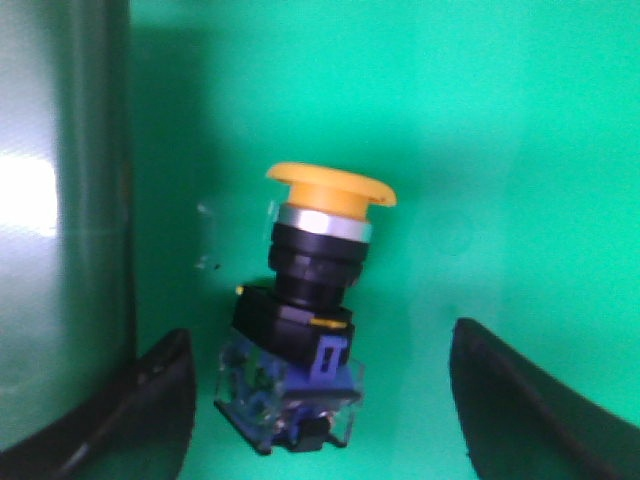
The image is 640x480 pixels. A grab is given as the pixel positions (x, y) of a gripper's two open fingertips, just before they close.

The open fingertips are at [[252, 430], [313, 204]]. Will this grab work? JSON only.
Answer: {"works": false, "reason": "finger_hits_object"}

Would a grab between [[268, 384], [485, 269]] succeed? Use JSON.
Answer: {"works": false, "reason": "finger_hits_object"}

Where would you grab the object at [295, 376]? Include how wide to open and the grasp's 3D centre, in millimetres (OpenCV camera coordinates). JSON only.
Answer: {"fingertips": [[198, 289], [372, 312]], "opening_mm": 55, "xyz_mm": [-9, 23, 153]}

